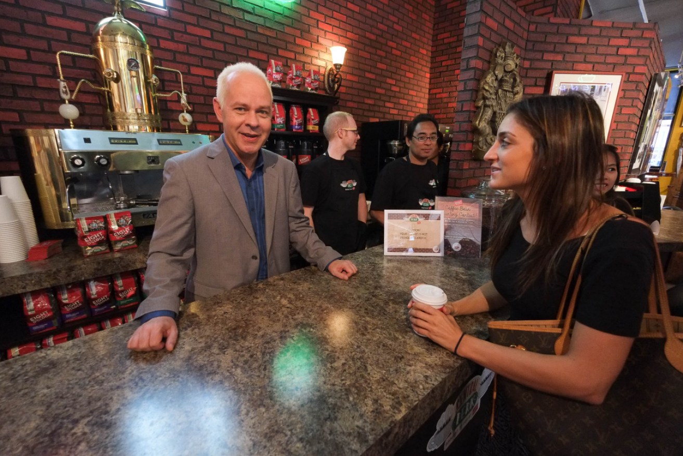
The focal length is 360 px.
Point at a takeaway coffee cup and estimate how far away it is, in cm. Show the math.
Pixel: (429, 296)
Opposite edges: (412, 291), (447, 301)
Size in the image = sqrt((447 - 412)**2 + (301 - 291)**2) = 36 px
Actual size ~ 8.2 cm
Depth = focal length * actual size / size in the image = 360 * 8.2 / 36 = 82.0 cm
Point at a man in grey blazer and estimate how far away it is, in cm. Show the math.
Pixel: (226, 215)
Opposite edges: (168, 350), (267, 81)
Size in the image = sqrt((267 - 168)**2 + (350 - 81)**2) = 287 px
Actual size ~ 86.7 cm
Depth = focal length * actual size / size in the image = 360 * 86.7 / 287 = 108.8 cm
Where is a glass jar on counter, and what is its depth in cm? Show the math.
Pixel: (487, 207)
Opposite edges: (484, 179), (488, 248)
Size in the image = sqrt((488 - 484)**2 + (248 - 179)**2) = 69 px
Actual size ~ 28.4 cm
Depth = focal length * actual size / size in the image = 360 * 28.4 / 69 = 148.2 cm
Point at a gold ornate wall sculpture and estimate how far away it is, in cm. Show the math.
Pixel: (495, 97)
Opposite edges: (477, 159), (512, 43)
Size in the image = sqrt((512 - 477)**2 + (159 - 43)**2) = 121 px
Actual size ~ 75.4 cm
Depth = focal length * actual size / size in the image = 360 * 75.4 / 121 = 224.3 cm
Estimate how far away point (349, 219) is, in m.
1.994
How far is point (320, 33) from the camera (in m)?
3.089
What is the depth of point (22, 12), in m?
1.752
